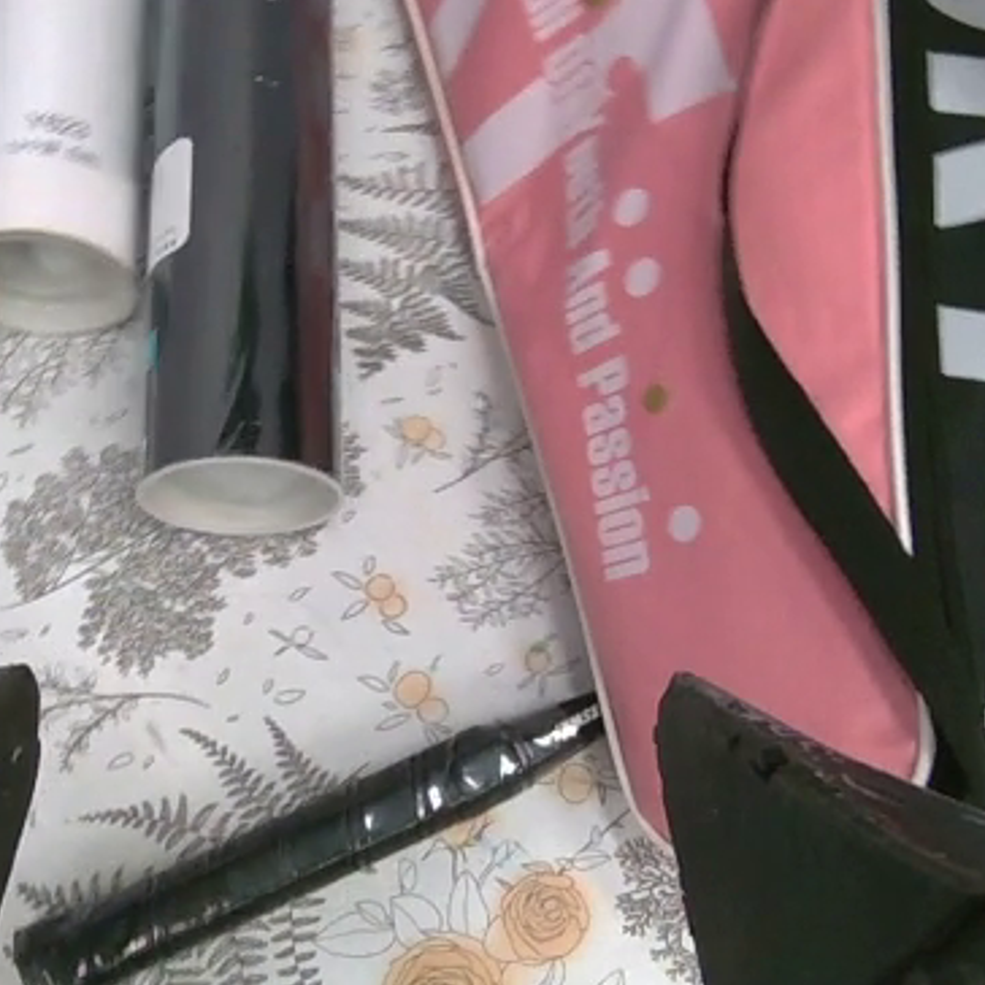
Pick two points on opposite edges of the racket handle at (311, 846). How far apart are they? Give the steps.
Physical span ≈ 2.4 cm
Opposite edges: (295, 812), (329, 883)
Apparent span = √((329 − 295)² + (883 − 812)²) = 79 px
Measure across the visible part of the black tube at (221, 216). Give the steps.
Physical span ≈ 6.3 cm
Opposite edges: (152, 216), (334, 216)
Apparent span = 334 − 152 = 182 px
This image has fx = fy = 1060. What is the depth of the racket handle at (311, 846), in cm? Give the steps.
Depth = focal length × physical span ÷ apparent span = 1060 × 2.4 ÷ 79 = 32.2 cm
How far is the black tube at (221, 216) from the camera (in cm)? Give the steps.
Depth = focal length × physical span ÷ apparent span = 1060 × 6.3 ÷ 182 = 36.7 cm
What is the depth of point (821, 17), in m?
0.29
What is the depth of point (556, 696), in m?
0.35
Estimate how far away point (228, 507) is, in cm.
36.2
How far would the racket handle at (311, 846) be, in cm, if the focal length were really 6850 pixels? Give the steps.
Depth = focal length × physical span ÷ apparent span = 6850 × 2.4 ÷ 79 = 208.1 cm
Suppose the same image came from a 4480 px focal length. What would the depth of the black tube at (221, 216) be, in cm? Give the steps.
Depth = focal length × physical span ÷ apparent span = 4480 × 6.3 ÷ 182 = 155.1 cm
